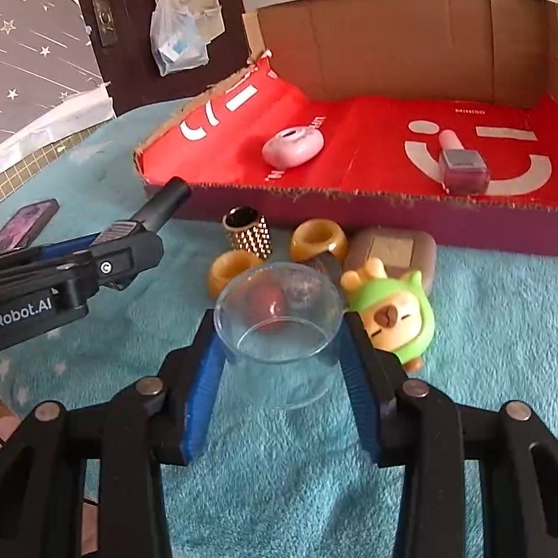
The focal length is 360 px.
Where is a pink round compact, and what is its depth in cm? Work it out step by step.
Pixel: (295, 146)
Opposite edges: (265, 160), (321, 133)
Size in pixels = √((321 − 265)² + (160 − 133)²) = 62 px
Actual size ≈ 5.4 cm
Depth = focal length × actual size / size in pixels = 360 × 5.4 / 62 = 31.4 cm
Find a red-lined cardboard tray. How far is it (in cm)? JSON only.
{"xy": [385, 70], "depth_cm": 37.9}
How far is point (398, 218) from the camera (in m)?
0.192
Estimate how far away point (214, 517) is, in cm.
10.5
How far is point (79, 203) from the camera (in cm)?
35.7
